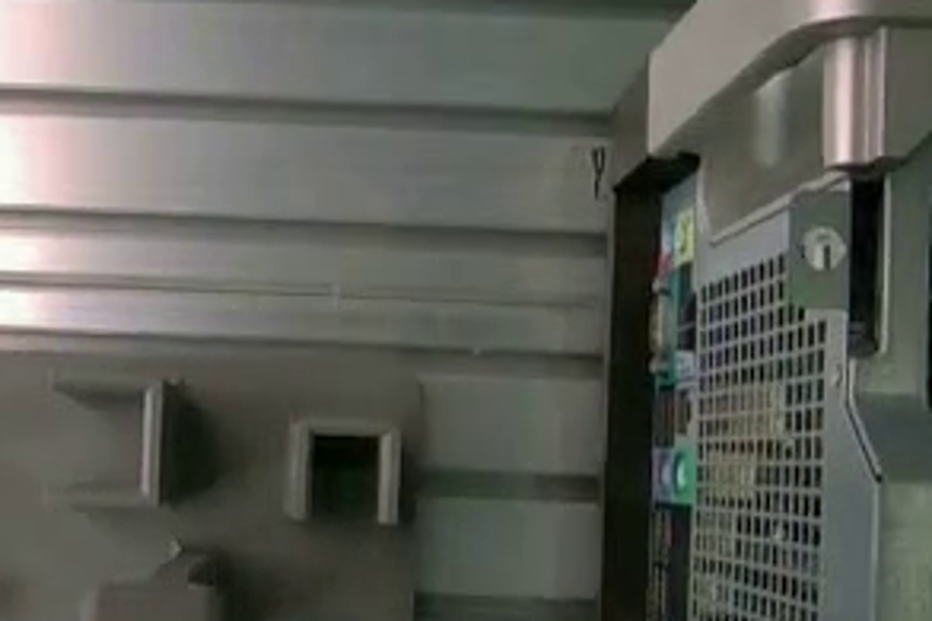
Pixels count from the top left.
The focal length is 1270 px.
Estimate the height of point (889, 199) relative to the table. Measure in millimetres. It's 156 millimetres up.
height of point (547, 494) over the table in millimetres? Its height is 0 millimetres.
